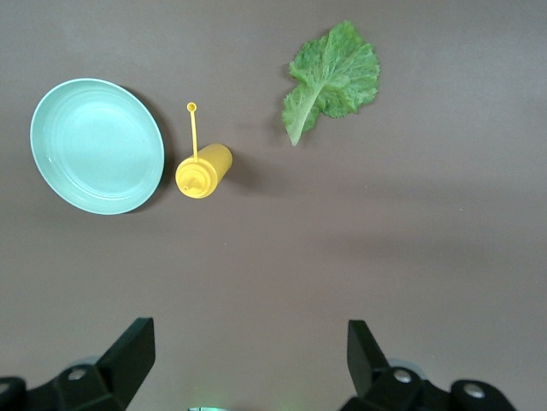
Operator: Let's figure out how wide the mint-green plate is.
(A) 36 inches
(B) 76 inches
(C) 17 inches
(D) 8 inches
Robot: (D)
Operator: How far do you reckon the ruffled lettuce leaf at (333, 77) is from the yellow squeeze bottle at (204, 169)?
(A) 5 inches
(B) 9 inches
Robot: (B)
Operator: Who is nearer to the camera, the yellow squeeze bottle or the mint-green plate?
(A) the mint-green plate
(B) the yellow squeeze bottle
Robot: (B)
